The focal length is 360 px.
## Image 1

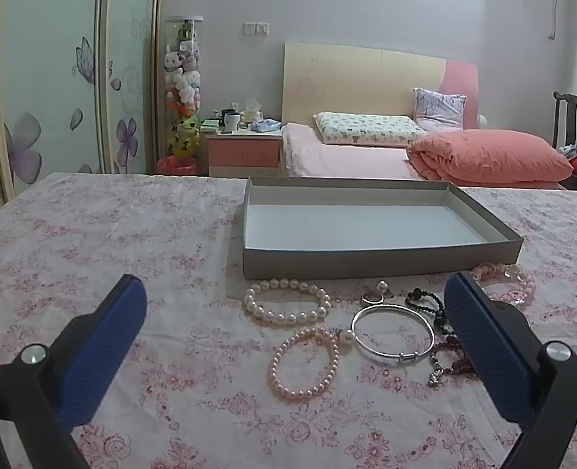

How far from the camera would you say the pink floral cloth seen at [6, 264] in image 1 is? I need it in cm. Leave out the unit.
31.4
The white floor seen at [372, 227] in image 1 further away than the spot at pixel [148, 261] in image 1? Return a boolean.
true
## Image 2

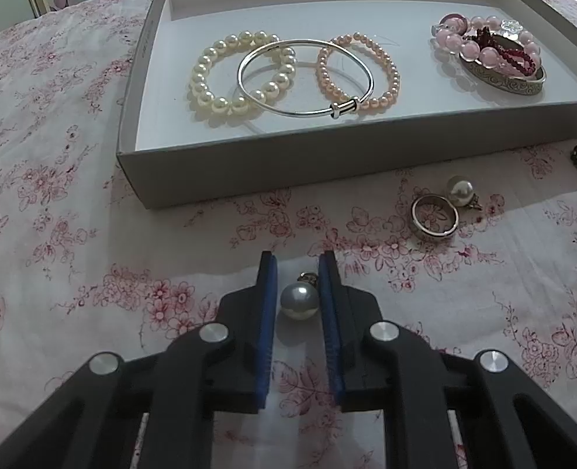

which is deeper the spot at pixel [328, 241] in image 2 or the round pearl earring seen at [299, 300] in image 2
spot at pixel [328, 241] in image 2
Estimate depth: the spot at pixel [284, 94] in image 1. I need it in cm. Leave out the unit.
223.2
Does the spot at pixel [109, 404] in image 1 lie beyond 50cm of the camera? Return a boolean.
false
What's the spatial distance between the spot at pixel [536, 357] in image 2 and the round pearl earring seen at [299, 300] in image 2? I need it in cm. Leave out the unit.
9.5
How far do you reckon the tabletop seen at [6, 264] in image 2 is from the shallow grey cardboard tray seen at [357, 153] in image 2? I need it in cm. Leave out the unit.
16.8
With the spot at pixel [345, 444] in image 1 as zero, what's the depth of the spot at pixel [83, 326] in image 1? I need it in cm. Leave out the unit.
-11.6
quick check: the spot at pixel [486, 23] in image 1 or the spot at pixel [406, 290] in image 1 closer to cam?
spot at pixel [406, 290] in image 1
